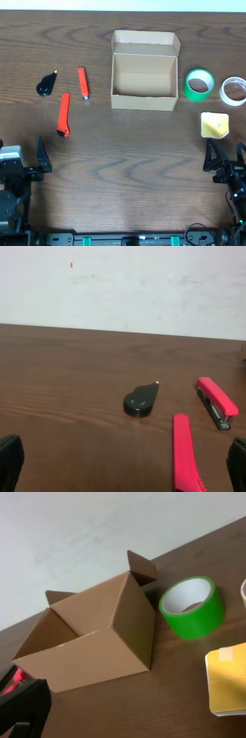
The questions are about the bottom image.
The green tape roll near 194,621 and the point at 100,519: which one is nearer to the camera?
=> The green tape roll near 194,621, I think.
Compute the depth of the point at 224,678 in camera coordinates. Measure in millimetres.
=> It's about 227 millimetres away.
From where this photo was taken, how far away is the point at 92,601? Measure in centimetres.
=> 43 centimetres, roughly.
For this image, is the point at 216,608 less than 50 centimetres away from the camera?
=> Yes.
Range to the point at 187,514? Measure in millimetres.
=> Estimated at 516 millimetres.
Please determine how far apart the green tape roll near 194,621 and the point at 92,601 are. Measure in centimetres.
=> That's roughly 21 centimetres.
